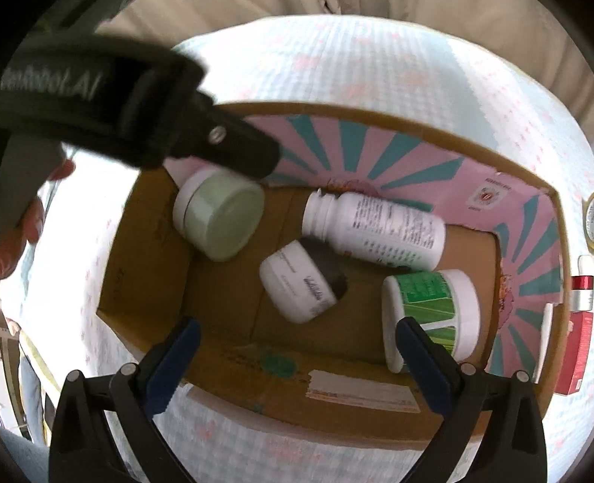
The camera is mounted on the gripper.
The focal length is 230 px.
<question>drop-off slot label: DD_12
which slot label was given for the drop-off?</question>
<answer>DD_12</answer>
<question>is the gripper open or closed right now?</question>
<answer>The gripper is open.</answer>
<question>From the camera's point of view, is the green-labelled tub near x=431, y=316 or the dark lid near x=326, y=262 farther away?</question>
<answer>the dark lid</answer>
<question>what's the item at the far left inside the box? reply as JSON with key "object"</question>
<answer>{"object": "pale green jar with a lid"}</answer>
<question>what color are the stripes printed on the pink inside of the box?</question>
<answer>teal</answer>
<question>For this image, is the white pill bottle near x=374, y=232 less than 21 centimetres away from the camera?</question>
<answer>yes</answer>
